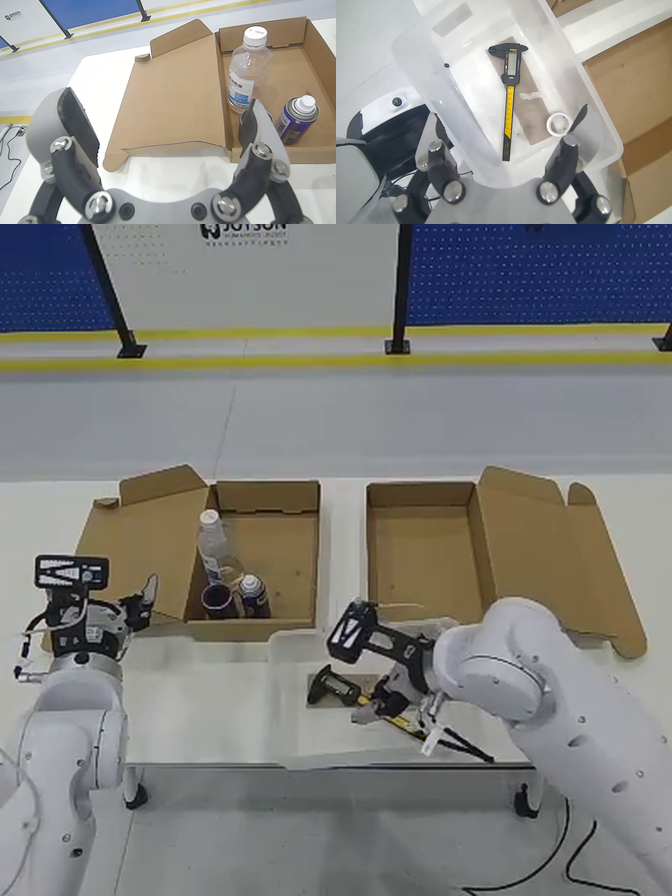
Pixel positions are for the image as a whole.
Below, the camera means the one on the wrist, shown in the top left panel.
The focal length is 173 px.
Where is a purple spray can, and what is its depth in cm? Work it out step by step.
Pixel: (297, 118)
Edge pixels: (283, 107), (308, 128)
Apparent span = √((308 - 283)² + (128 - 107)²) = 33 px
Actual span ≈ 4.5 cm
Distance from the camera = focal length × actual span / apparent span = 173 × 4.5 / 33 = 23.6 cm
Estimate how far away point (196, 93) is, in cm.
36.3
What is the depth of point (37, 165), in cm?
43.1
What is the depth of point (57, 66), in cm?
233.5
